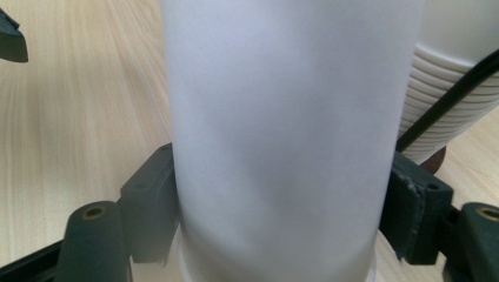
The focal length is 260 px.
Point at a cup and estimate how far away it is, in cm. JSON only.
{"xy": [283, 135], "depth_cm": 5.2}
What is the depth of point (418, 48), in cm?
10.8
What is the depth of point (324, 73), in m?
0.05
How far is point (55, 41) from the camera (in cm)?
28.9
